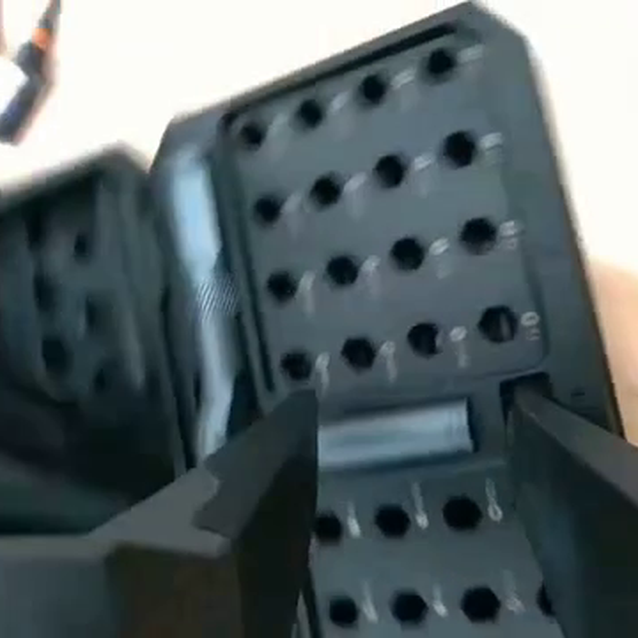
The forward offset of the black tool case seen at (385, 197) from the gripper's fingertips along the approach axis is 1.8 centimeters.
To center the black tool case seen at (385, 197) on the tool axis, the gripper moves 0.8 centimeters left and 3.9 centimeters up.
